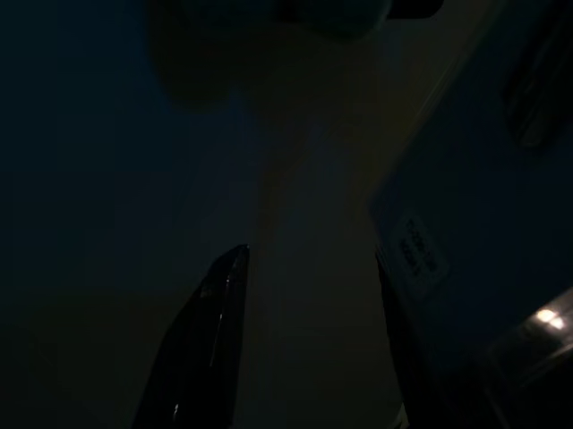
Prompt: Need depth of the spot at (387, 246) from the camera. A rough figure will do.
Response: Approx. 0.08 meters.

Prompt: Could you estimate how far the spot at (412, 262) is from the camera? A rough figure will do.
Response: Approx. 0.08 meters.

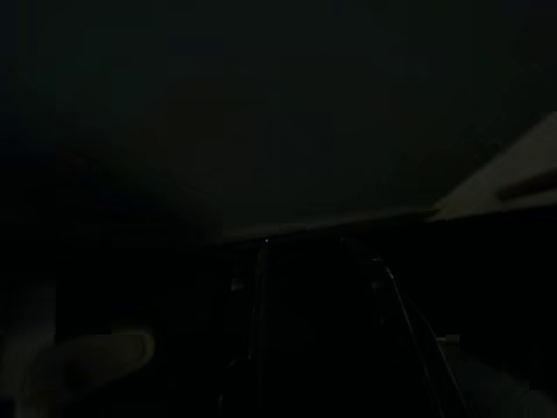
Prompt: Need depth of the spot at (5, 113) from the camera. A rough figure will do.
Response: Approx. 0.12 meters.

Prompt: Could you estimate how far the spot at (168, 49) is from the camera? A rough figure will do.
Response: Approx. 0.08 meters.

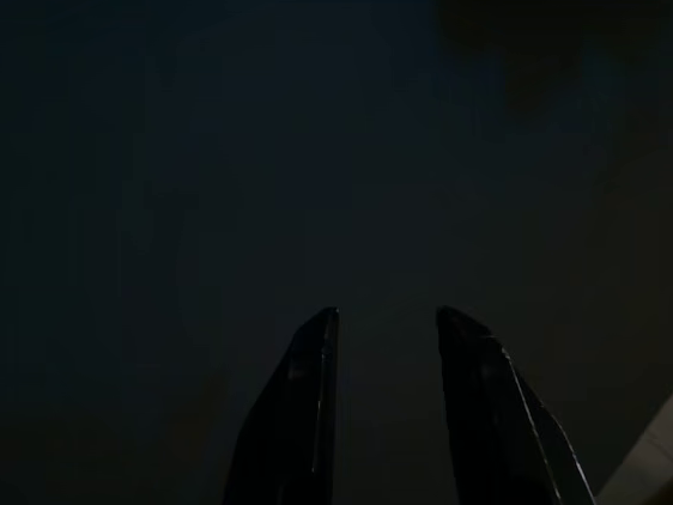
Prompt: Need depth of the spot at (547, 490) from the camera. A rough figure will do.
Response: Approx. 0.06 meters.

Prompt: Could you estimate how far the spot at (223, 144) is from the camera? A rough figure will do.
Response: Approx. 0.17 meters.

